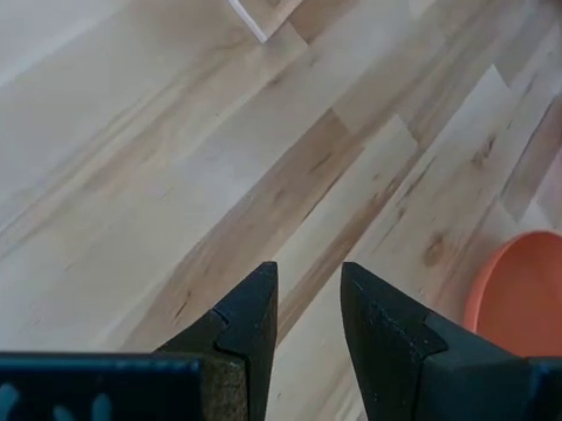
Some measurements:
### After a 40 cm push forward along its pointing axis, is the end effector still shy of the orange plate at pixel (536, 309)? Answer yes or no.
no

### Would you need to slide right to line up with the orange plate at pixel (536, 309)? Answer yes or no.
yes

